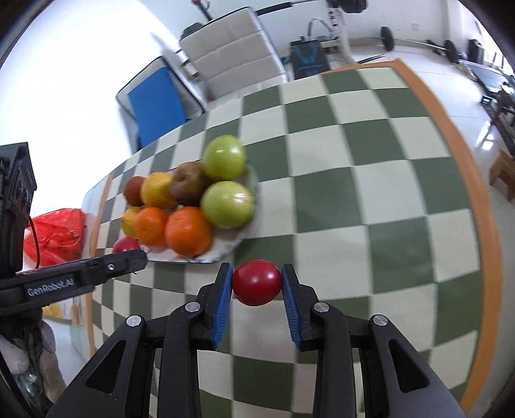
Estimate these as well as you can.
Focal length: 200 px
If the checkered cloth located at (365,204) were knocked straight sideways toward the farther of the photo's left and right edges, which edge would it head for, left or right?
left
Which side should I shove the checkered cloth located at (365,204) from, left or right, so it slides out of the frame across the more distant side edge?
right
